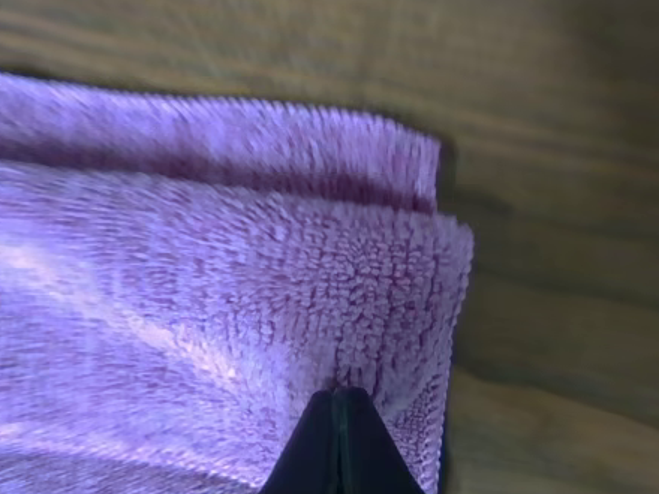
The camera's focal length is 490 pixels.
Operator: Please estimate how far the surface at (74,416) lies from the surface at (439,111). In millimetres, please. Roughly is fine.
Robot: About 127 millimeters.
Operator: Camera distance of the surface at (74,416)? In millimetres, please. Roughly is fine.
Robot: About 129 millimeters.
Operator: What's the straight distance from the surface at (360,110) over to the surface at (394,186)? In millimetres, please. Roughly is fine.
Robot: About 23 millimeters.
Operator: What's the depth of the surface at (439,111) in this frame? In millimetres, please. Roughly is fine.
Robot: About 129 millimeters.
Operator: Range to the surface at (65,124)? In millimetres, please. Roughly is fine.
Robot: About 134 millimeters.
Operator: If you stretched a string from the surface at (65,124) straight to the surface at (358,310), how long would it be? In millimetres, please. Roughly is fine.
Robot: About 95 millimeters.
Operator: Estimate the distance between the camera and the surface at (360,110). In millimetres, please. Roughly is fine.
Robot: About 130 millimeters.
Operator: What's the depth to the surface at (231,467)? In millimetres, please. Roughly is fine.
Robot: About 125 millimeters.
